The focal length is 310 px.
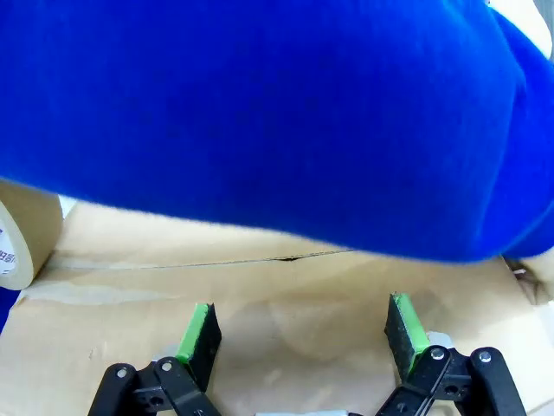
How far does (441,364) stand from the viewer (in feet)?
0.271

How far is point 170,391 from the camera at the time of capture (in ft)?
0.263

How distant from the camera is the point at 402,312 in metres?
0.118

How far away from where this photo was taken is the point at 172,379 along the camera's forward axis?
8.5 cm

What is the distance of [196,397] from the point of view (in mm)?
81

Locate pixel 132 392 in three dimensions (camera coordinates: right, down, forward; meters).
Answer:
(-0.047, 0.058, 0.082)

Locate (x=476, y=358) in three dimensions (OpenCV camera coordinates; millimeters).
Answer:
(65, 47, 80)

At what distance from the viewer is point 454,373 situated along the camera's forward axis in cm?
8.0

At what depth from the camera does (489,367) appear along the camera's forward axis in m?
0.074

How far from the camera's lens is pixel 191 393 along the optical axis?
80 mm
